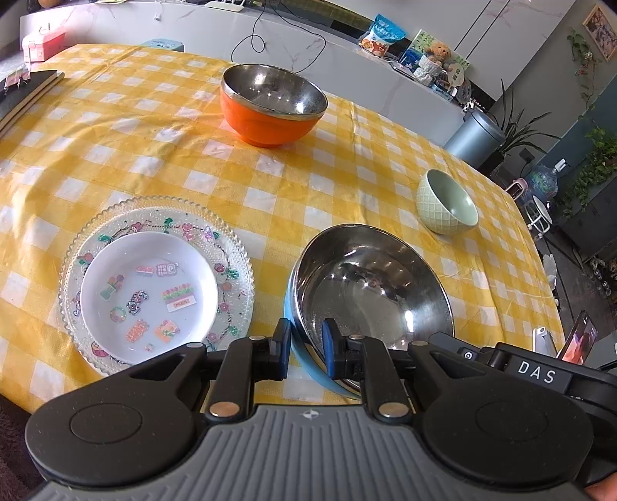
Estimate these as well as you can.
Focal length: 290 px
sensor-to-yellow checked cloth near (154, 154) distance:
24 centimetres
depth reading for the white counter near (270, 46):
110 centimetres
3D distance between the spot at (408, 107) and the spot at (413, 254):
145 centimetres
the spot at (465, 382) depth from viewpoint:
6 centimetres
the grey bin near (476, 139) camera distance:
123 centimetres
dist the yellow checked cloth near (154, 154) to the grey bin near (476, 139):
151 centimetres
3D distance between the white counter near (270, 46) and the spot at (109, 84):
112 centimetres
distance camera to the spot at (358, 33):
122 centimetres
